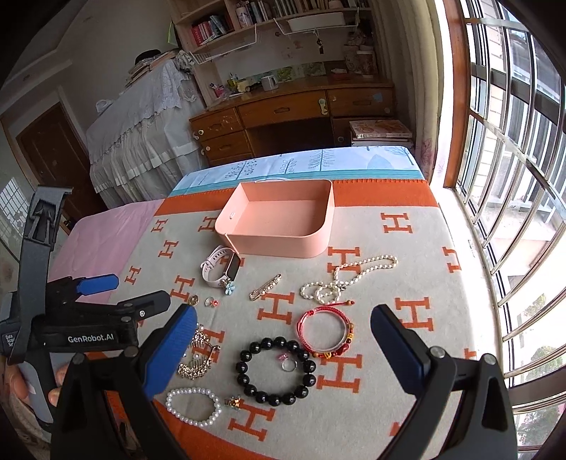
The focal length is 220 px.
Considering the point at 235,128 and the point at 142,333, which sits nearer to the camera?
the point at 142,333

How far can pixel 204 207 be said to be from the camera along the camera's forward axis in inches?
18.51

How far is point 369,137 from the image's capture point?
737 millimetres

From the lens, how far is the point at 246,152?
1247 millimetres

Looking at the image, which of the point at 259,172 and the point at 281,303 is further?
the point at 259,172

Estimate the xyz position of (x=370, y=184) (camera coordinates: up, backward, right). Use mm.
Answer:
(112, -377, 163)

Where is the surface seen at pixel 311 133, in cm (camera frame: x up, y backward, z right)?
(74.0, -130.9, 18.2)

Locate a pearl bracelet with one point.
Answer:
[192,407]

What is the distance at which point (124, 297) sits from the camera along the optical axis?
0.357m

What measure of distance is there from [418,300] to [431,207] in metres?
0.176

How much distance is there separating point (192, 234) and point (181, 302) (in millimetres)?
155

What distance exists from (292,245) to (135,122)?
1671 millimetres

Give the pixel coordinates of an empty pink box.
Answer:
[279, 223]

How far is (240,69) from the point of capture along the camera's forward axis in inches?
47.59

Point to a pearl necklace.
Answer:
(348, 280)

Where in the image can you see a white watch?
[220,271]

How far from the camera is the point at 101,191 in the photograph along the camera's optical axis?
1.679 meters

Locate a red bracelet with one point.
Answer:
(327, 333)

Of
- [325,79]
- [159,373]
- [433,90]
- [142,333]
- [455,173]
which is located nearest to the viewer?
[159,373]

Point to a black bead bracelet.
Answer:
(277, 372)

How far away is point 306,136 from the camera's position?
1340mm

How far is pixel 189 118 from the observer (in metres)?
1.096

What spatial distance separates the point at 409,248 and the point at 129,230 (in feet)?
3.306
